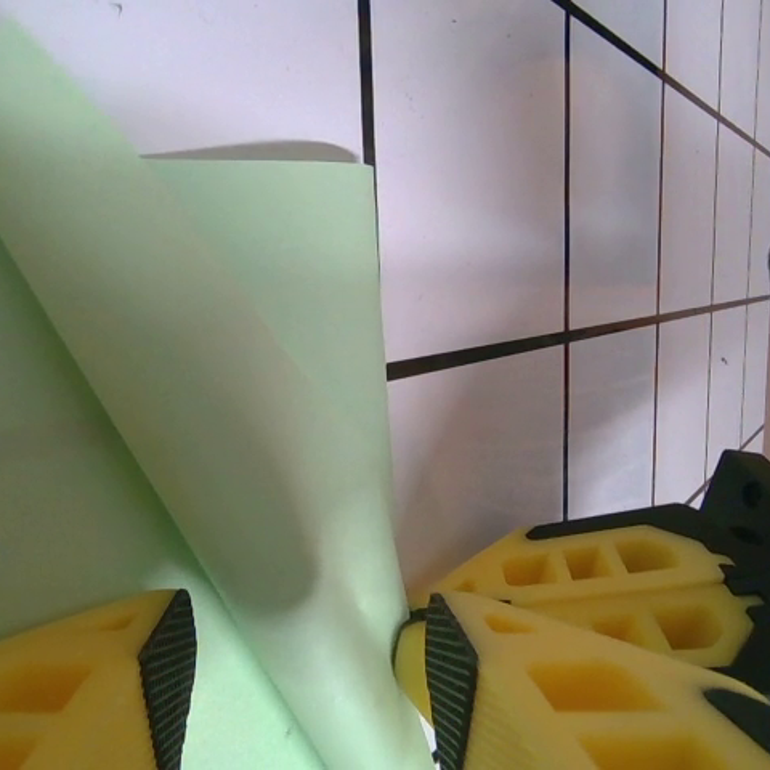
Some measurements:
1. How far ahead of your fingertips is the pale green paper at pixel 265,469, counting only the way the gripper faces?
Only counting the approach direction, the pale green paper at pixel 265,469 is forward of the fingertip plane by 2.2 cm.
